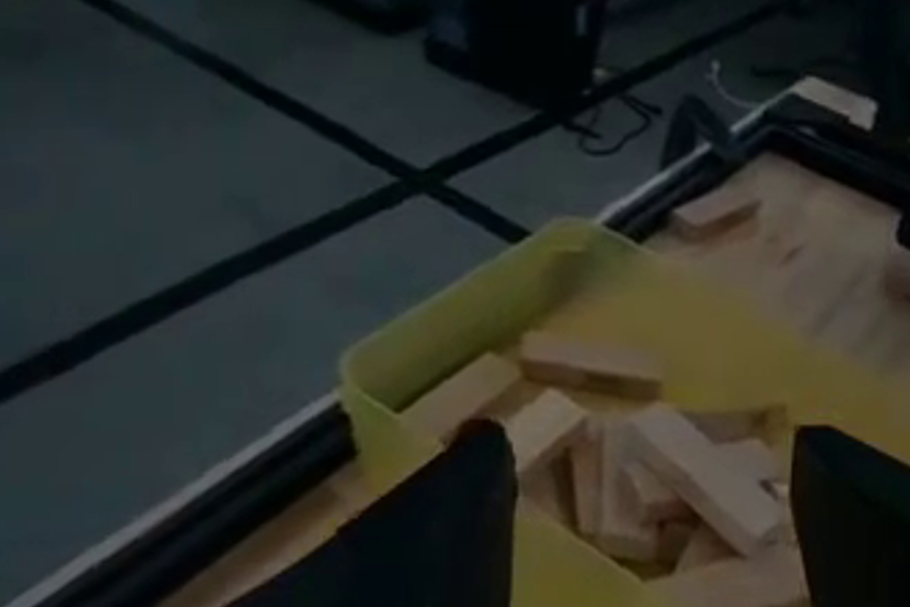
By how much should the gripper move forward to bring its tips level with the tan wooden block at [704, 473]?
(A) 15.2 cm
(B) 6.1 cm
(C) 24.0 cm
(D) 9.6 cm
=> (C) 24.0 cm
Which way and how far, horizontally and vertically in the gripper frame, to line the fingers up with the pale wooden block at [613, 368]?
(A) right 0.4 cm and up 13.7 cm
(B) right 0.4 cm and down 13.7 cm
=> (B) right 0.4 cm and down 13.7 cm
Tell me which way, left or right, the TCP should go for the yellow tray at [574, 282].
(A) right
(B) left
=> (B) left
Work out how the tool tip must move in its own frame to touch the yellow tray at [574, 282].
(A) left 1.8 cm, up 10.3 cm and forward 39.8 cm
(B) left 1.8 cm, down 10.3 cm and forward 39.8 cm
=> (B) left 1.8 cm, down 10.3 cm and forward 39.8 cm
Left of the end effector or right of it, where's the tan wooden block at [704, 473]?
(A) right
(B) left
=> (A) right
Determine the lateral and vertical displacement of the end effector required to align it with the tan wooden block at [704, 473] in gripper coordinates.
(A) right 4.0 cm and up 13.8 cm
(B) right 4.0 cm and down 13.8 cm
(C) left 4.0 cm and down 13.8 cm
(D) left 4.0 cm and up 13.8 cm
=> (B) right 4.0 cm and down 13.8 cm
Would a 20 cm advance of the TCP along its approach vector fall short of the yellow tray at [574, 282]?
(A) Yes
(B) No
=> (A) Yes
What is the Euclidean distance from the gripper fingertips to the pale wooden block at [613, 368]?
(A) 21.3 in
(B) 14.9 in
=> (B) 14.9 in
